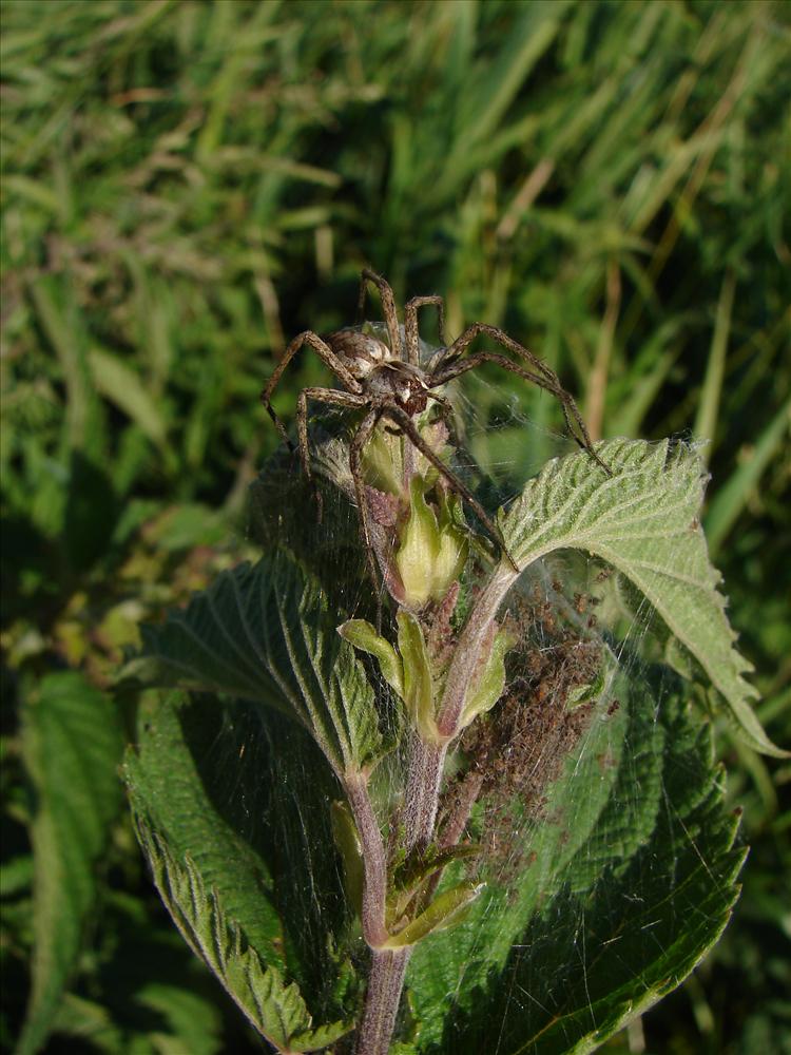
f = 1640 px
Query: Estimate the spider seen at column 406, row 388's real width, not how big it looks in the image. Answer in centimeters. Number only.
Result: 2.6
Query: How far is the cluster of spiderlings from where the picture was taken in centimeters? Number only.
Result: 14.2
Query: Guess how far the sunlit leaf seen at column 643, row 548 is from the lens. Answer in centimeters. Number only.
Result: 14.3
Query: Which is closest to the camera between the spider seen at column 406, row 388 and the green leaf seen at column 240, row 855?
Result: spider
